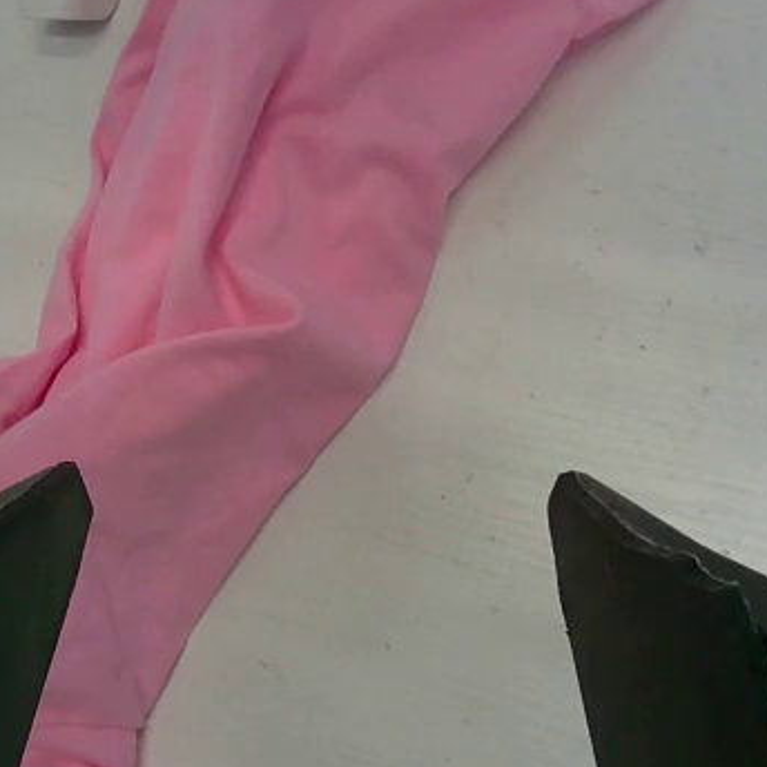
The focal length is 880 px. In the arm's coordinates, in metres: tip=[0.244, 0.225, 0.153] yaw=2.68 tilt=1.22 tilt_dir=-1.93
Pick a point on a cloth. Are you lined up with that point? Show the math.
Cloth: pixel (360, 10)
Going straight down, the gripper lands at: (439, 582)
Offset right in the image ≈ -0.017 m
Offset up in the image ≈ 0.186 m
Image right, in the arm's axes = (cos(yaw), sin(yaw)) = (cos(2.68), sin(2.68)) = (-0.895, 0.445)
Image up, in the arm's axes = (-sin(yaw), cos(yaw)) = (-0.445, -0.895)
Move = offset right * image right + offset up * image up = -0.017 * (-0.895, 0.445) + 0.186 * (-0.445, -0.895) = (-0.068, -0.174) m
New position = tip + move = (0.244, 0.225) + (-0.068, -0.174) = (0.176, 0.051) m
Length of the move = sqrt((-0.068)^2 + (-0.174)^2) = 0.187 m
Lined up (within 0.02 m)? 0.187 >= 0.02, so no
